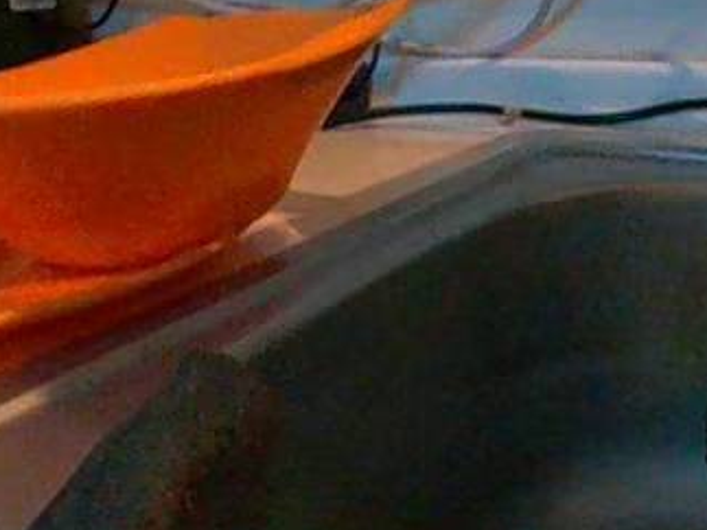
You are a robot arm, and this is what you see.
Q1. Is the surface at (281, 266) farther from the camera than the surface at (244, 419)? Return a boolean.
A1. True

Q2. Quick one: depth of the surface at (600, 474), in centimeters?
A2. 42.1cm or so.

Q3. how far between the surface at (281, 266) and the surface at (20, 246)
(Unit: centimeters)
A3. 8.4cm

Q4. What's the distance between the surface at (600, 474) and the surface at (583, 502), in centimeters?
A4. 1.8cm

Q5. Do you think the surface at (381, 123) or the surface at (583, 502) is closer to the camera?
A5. The closer one is the surface at (583, 502).

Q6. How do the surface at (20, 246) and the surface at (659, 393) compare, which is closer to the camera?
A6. Looks like the surface at (20, 246).

